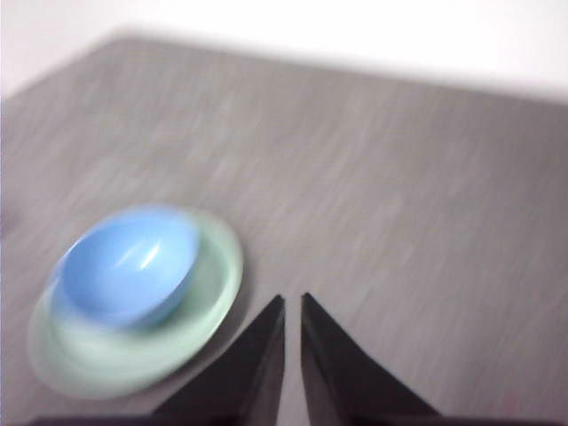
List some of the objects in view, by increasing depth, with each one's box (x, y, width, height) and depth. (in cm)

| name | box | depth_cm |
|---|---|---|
| green plate | [28, 210, 215, 188] | 39.1 |
| blue bowl | [53, 206, 146, 121] | 44.7 |

